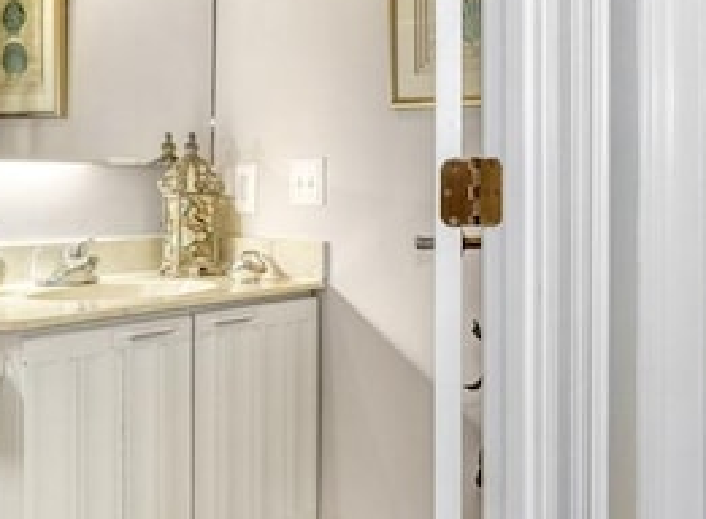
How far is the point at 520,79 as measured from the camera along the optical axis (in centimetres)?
129

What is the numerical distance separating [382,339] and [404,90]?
0.68m

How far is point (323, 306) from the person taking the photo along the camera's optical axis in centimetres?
269

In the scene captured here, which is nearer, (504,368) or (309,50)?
(504,368)

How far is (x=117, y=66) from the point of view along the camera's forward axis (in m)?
2.72

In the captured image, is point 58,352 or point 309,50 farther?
point 309,50

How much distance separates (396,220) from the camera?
2.50 meters

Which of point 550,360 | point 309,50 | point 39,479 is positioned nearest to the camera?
point 550,360

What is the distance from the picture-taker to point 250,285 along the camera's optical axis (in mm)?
2640

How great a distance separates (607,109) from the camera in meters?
1.34

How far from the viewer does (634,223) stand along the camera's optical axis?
144cm

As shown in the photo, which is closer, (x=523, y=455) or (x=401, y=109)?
(x=523, y=455)

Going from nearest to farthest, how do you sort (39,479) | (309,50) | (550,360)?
(550,360) → (39,479) → (309,50)

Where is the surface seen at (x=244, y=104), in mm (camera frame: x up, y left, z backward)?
(470, 314, -2800)

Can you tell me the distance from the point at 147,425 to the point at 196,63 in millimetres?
1104

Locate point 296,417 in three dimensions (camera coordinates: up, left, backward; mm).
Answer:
(-429, 144, -2667)

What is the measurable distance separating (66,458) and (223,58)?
1252mm

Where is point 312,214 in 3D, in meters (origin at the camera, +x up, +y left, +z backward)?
(0.13, 0.11, -2.68)

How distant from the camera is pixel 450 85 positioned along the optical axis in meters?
1.34

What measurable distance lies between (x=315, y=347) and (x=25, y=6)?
1194 millimetres

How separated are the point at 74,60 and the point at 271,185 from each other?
634 millimetres

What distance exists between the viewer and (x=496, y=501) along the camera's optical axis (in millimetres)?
1369

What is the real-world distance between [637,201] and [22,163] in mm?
1745
